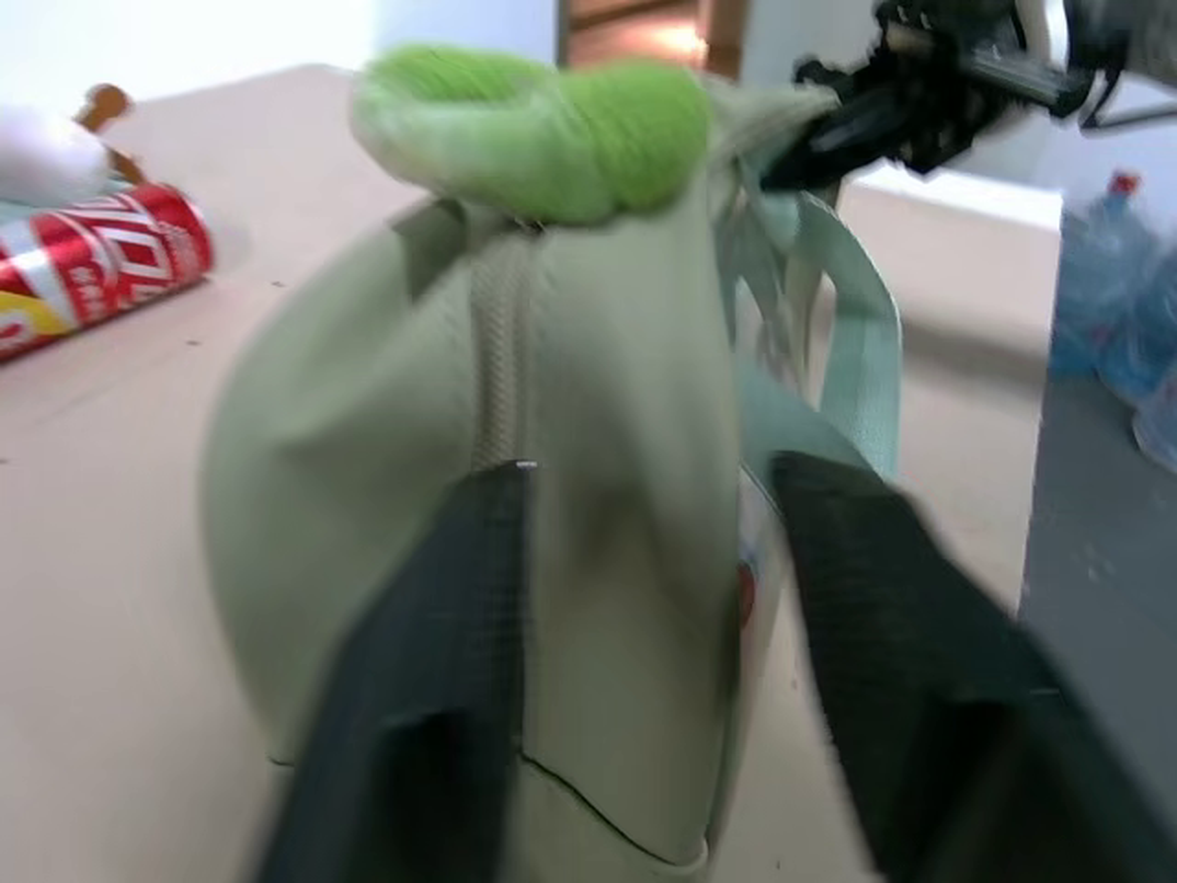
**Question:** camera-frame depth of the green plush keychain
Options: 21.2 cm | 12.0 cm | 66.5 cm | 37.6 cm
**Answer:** 12.0 cm

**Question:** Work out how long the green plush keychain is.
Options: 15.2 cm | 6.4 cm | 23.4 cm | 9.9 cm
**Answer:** 6.4 cm

